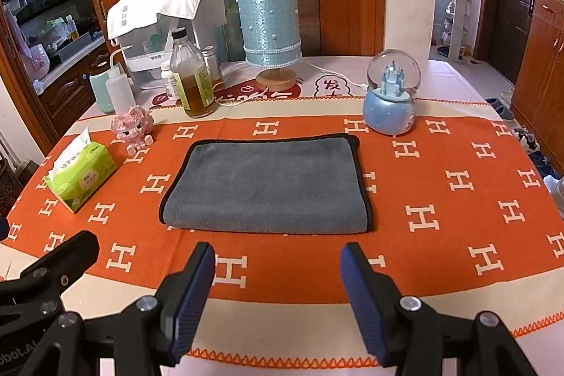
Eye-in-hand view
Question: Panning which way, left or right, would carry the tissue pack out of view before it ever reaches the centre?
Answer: Right.

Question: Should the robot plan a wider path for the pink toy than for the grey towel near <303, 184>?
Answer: No.

